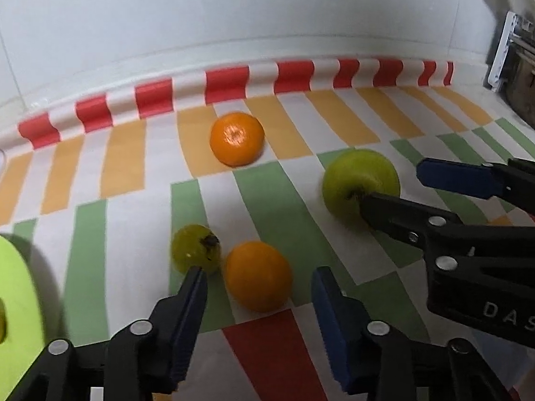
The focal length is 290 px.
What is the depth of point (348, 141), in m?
0.248
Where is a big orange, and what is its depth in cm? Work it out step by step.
Position in the image: (258, 276)
Edges: (232, 250), (285, 303)
Size in pixels = sqrt((285 - 232)^2 + (303 - 250)^2) = 75 px
True size: about 3.7 cm
Depth = focal length * true size / size in pixels = 290 * 3.7 / 75 = 14.3 cm
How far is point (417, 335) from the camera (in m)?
0.130
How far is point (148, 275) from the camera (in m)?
0.158
